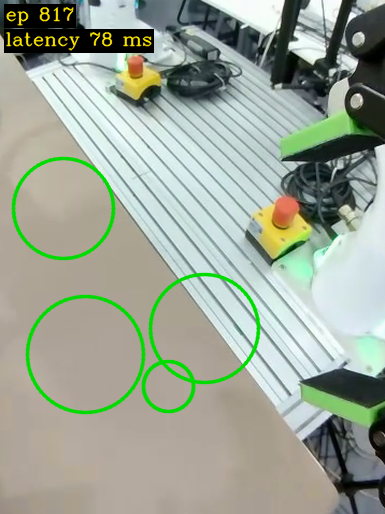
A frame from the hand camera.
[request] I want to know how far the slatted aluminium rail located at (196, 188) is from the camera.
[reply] 722 millimeters
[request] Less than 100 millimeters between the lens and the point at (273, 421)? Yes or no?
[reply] no
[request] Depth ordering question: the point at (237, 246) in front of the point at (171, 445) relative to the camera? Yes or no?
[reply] no
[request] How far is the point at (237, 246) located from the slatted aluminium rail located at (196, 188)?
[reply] 146 millimeters
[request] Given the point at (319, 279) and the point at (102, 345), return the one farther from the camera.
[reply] the point at (319, 279)
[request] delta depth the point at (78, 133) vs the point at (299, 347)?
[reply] 222 millimeters
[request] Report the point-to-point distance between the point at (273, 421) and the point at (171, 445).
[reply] 106 millimeters
